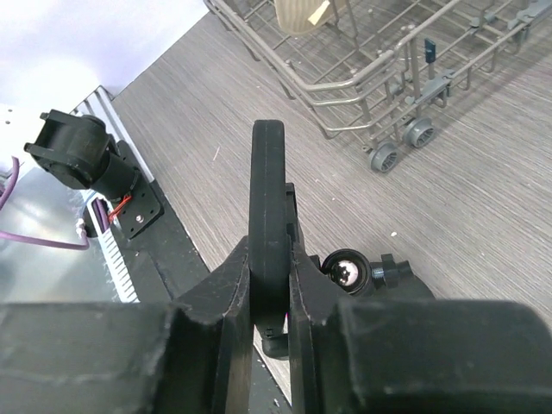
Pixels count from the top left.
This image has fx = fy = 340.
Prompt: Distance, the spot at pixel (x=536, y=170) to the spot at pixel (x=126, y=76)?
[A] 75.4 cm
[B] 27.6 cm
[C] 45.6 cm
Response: A

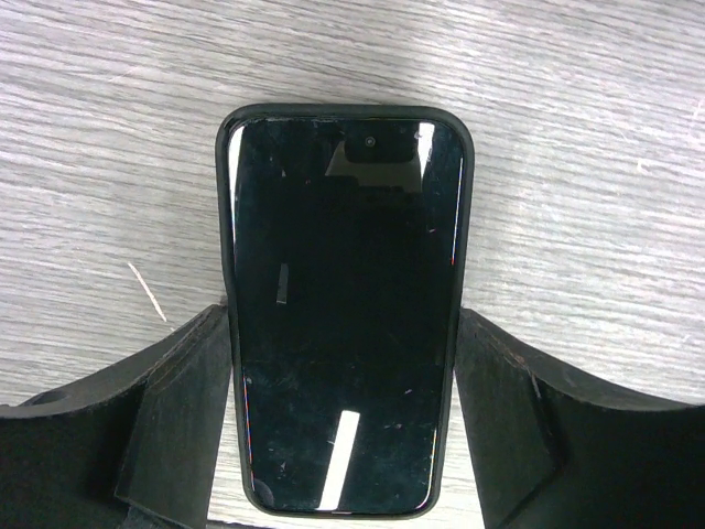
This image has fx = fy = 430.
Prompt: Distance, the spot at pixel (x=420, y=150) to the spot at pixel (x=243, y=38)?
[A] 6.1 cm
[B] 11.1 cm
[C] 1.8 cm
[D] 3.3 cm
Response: A

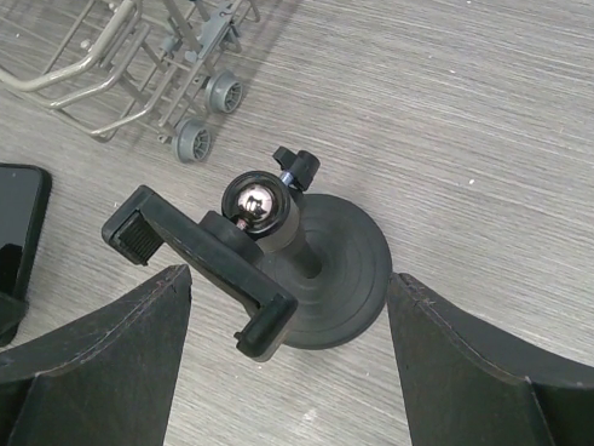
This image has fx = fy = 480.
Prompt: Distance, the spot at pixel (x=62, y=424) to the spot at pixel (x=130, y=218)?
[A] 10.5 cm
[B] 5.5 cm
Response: A

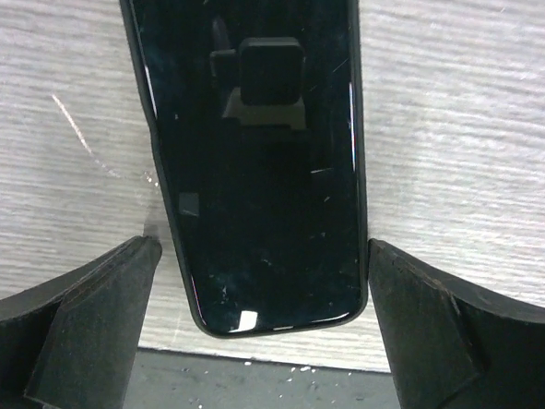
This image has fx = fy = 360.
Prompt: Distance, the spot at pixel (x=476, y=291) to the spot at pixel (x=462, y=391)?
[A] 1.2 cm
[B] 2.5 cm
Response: B

